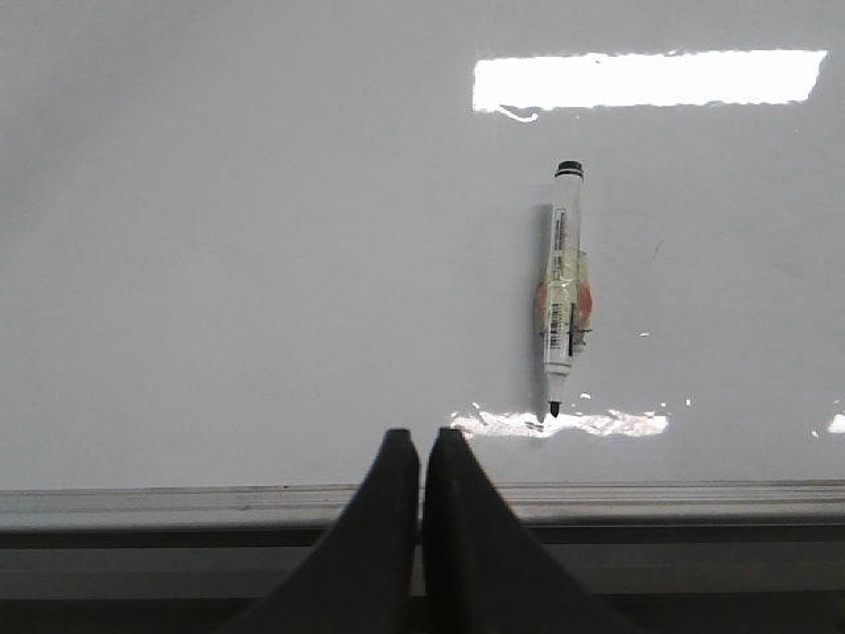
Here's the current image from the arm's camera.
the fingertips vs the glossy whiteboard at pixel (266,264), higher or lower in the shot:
Lower.
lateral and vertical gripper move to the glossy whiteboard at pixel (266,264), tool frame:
8cm left and 4cm down.
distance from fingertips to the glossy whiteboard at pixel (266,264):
27cm.
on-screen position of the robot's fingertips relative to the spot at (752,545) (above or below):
Above.
